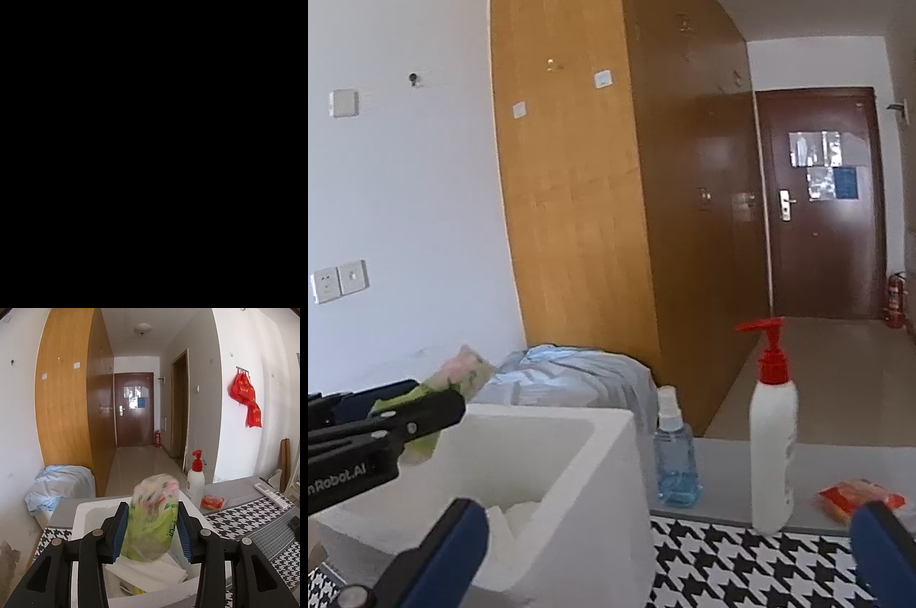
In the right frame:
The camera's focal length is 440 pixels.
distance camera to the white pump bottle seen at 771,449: 33.2 centimetres.
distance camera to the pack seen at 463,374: 22.3 centimetres.
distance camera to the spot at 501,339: 167.1 centimetres.
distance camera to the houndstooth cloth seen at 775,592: 27.8 centimetres.
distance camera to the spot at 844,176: 320.1 centimetres.
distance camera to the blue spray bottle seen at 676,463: 41.4 centimetres.
